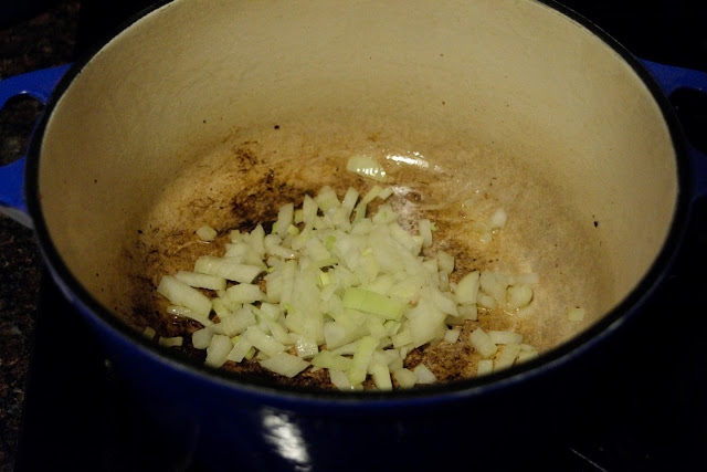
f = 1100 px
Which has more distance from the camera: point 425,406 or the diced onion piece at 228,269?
the diced onion piece at 228,269

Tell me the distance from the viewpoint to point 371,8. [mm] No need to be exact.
447 mm

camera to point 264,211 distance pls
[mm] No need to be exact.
469 mm

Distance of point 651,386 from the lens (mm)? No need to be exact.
419 mm

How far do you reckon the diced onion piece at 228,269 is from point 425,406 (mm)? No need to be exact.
148 mm

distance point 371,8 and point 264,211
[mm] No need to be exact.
96 mm

